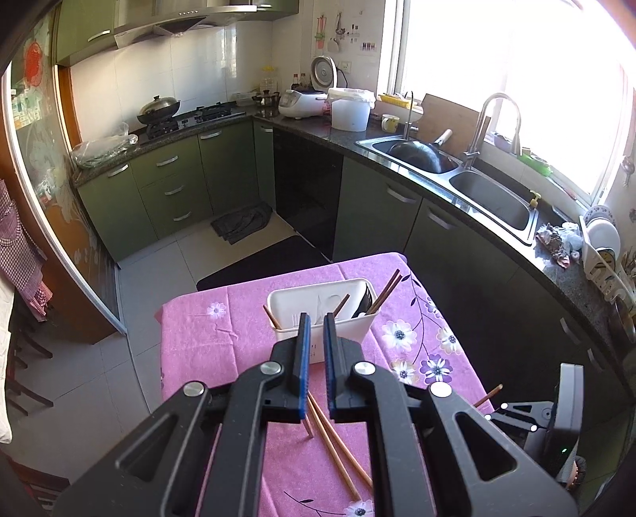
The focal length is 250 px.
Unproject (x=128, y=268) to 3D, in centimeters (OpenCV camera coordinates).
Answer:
(-140.4, 5.0, 144.7)

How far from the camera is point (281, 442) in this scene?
12.20 inches

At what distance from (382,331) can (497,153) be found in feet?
3.52

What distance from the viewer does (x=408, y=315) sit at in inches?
19.22

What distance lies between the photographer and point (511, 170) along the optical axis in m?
0.83

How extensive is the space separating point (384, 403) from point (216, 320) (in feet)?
1.52

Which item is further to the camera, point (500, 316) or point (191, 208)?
point (191, 208)

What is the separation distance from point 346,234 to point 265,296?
799 millimetres

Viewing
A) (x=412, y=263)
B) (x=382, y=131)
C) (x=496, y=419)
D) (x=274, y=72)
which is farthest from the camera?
(x=274, y=72)

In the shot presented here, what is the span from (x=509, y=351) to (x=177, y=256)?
77.93 inches

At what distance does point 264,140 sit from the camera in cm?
143.7

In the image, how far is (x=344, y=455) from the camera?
29.6 cm

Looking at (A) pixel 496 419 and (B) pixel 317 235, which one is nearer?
(A) pixel 496 419

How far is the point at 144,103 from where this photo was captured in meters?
1.22

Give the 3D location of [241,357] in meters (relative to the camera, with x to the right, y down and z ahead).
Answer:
(-0.136, 0.177, 0.412)

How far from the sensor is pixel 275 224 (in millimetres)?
1820

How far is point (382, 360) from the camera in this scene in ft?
1.37

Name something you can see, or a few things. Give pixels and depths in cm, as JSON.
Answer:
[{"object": "holder", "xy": [322, 306], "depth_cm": 36.0}]
